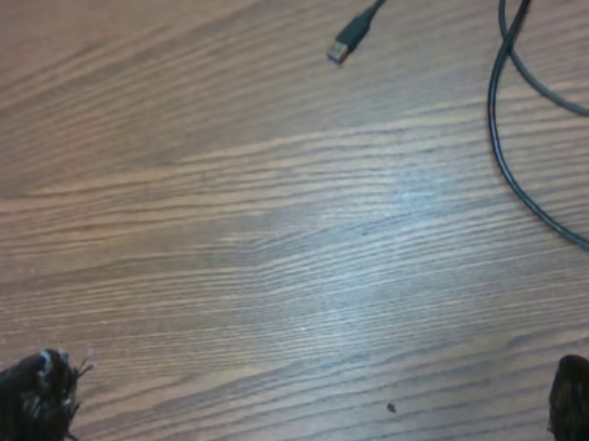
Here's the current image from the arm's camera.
As shown by the wrist cam, the gripper reaches the small plug at (345, 43) in aim by moving up.
